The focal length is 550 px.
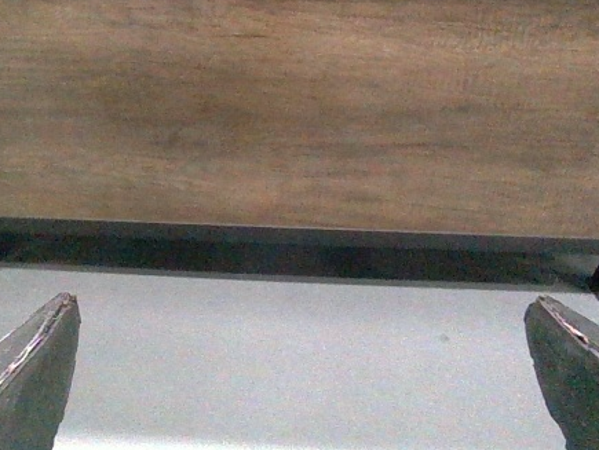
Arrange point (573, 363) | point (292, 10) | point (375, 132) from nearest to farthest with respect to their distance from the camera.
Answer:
1. point (573, 363)
2. point (292, 10)
3. point (375, 132)

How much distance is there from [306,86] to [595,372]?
0.614 metres

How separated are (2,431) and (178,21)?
2.028ft

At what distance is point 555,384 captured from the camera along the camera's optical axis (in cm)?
9.6

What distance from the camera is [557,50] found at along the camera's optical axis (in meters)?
0.653

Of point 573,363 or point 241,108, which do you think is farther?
point 241,108

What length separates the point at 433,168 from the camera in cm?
73.8

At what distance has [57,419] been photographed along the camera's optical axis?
90 mm

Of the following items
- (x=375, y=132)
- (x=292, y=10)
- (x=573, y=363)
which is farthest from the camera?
(x=375, y=132)

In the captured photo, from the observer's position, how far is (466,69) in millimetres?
663

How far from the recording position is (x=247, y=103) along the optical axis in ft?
2.232

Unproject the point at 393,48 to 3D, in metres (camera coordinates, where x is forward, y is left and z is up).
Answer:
(0.643, -0.109, 0.207)

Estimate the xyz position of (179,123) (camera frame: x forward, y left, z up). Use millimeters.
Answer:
(693, 155, 132)

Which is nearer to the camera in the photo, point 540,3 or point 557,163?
point 540,3

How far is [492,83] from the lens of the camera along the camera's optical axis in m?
0.674

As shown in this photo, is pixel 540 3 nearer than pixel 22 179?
Yes

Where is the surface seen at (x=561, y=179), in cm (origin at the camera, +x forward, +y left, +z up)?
(75.1, -34.5, 6.1)

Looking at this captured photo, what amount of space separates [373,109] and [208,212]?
0.878 feet

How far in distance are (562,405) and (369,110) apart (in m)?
0.621

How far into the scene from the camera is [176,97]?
0.672 m

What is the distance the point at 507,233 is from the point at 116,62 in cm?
57.8

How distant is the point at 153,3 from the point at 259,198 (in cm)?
28.9

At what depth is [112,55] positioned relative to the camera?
64.1cm
